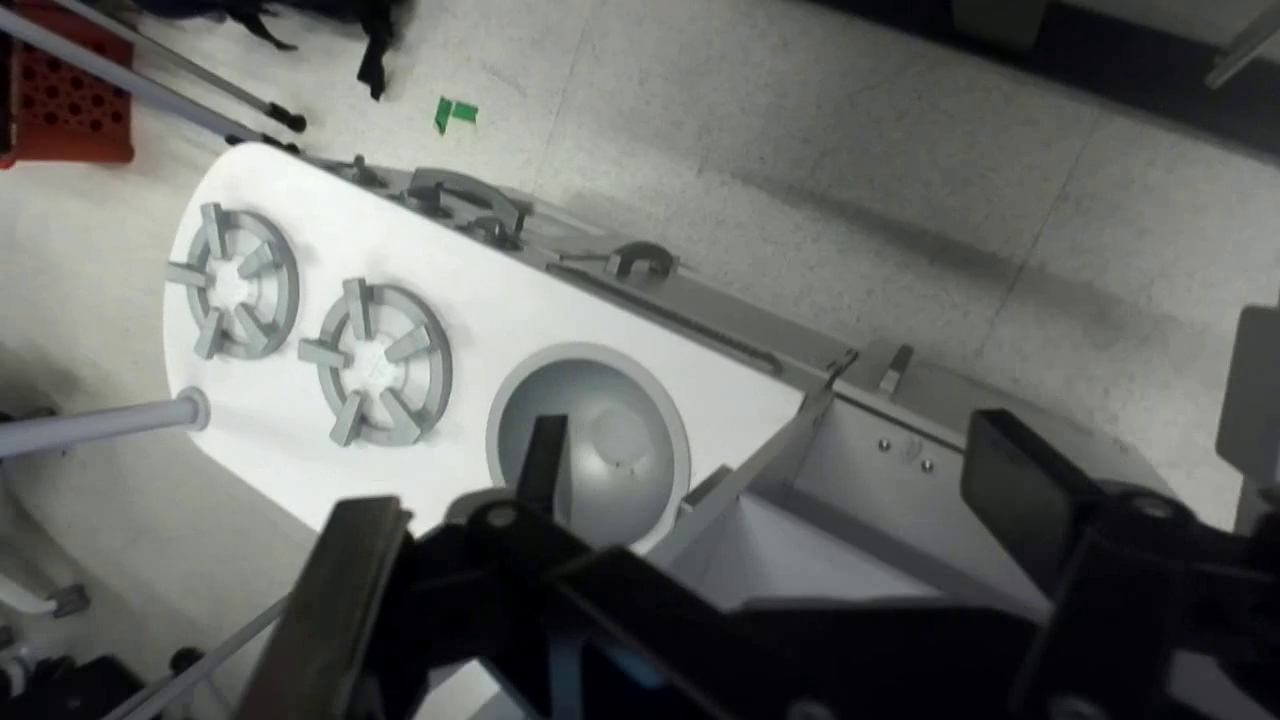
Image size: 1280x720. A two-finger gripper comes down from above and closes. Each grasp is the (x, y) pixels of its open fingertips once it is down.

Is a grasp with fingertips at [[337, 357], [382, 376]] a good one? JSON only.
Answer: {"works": false, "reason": "misses"}

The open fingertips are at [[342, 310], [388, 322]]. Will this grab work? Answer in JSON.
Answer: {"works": true}

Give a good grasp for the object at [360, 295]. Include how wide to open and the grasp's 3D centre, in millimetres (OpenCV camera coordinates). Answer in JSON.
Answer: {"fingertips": [[338, 307], [393, 303]], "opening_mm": 56, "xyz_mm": [-220, -45, 589]}

